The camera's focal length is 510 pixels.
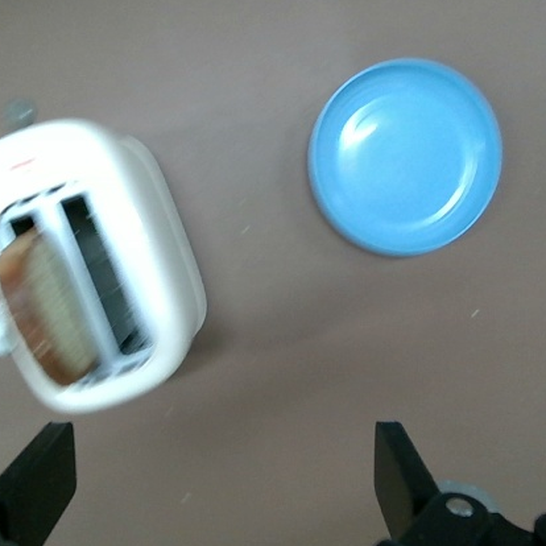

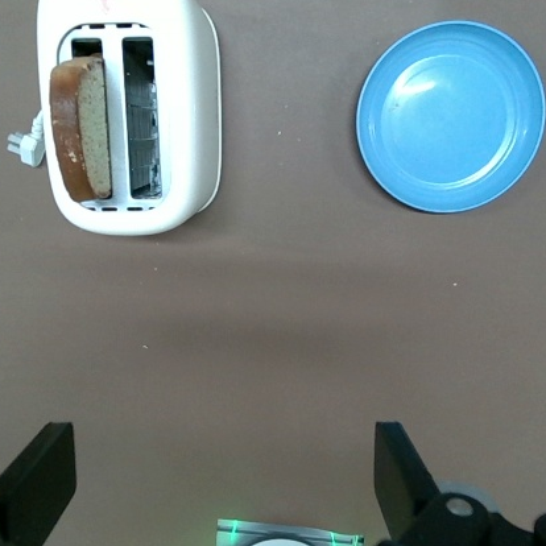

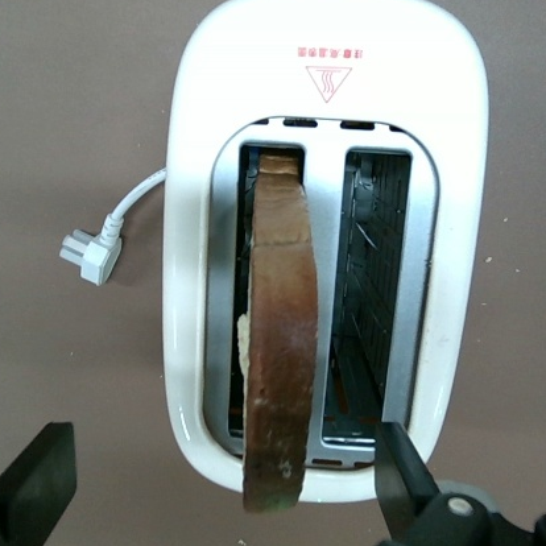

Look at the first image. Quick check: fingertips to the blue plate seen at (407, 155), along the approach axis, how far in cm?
about 38.7 centimetres

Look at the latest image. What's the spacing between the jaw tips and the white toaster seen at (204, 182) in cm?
about 9.2 centimetres

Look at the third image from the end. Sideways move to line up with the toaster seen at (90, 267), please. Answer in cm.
12.0 centimetres left

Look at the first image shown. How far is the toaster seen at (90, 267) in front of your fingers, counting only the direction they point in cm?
about 23.3 centimetres

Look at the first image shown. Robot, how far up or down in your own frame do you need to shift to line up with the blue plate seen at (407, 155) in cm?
11.9 centimetres up

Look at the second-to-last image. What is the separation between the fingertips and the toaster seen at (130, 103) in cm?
about 33.5 centimetres

